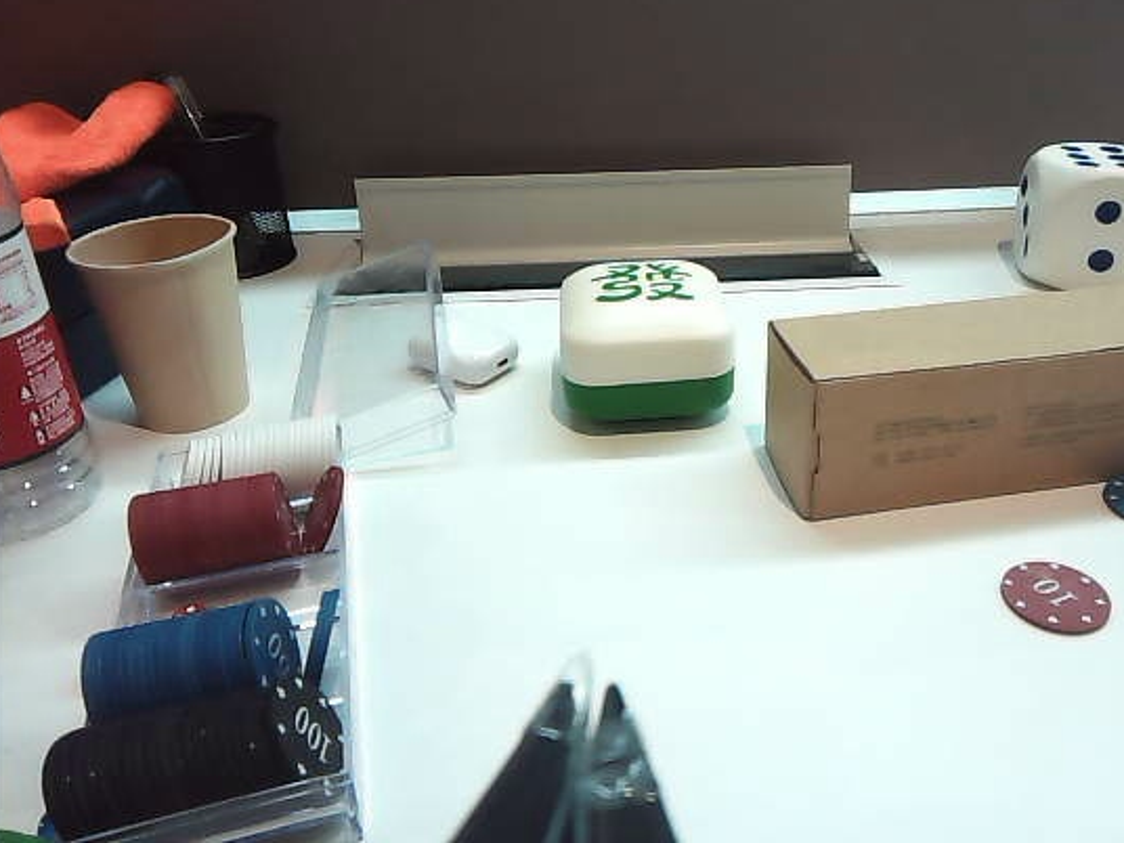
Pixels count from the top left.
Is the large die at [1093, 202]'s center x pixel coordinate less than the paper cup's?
no

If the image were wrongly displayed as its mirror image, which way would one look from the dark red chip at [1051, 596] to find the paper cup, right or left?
right

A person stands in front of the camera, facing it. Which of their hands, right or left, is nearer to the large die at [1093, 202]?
left

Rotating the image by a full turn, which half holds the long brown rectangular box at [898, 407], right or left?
right

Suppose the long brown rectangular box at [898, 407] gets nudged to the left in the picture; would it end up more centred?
yes

